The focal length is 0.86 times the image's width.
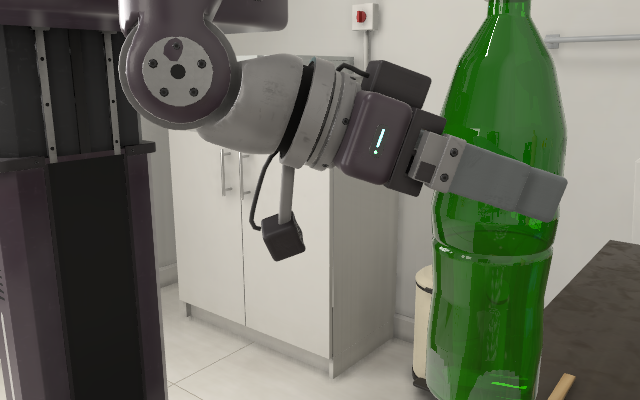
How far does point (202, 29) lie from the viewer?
0.979ft

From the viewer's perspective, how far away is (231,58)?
1.013 ft

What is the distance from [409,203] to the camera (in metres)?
2.024

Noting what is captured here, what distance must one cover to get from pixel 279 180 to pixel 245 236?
11.19 inches

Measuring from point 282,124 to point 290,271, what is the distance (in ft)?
5.205

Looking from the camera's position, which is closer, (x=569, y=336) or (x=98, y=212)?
(x=569, y=336)

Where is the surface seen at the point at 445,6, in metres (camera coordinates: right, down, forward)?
(0.411, -0.633, 1.805)

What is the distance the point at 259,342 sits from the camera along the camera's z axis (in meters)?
2.114

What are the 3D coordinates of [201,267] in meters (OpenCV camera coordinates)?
(-0.469, 0.267, 2.183)

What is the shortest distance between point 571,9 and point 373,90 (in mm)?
1494

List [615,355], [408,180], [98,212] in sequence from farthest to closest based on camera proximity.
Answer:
[98,212], [615,355], [408,180]

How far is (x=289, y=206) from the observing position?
0.366 meters

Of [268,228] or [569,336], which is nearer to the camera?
[268,228]

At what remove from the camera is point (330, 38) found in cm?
211.2

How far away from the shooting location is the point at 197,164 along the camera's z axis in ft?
6.836

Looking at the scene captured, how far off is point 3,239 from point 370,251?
53.03 inches

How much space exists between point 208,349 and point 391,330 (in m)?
0.703

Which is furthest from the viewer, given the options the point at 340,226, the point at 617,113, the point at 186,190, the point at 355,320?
the point at 186,190

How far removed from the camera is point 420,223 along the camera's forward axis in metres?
2.010

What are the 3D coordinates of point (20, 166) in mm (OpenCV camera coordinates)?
(-396, -44, 729)

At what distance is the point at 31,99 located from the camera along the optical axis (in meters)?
0.734

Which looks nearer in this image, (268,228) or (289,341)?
(268,228)

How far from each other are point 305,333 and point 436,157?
1.649m
